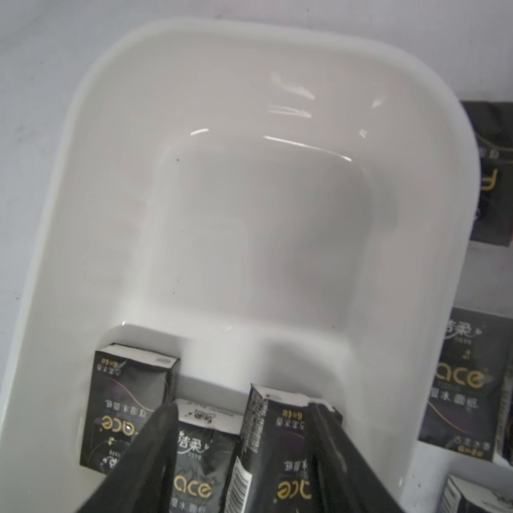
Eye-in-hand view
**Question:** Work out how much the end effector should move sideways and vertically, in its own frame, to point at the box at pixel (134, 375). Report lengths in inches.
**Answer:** left: 2.4 inches, down: 1.5 inches

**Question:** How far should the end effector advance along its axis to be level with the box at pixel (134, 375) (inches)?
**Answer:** roughly 2.1 inches

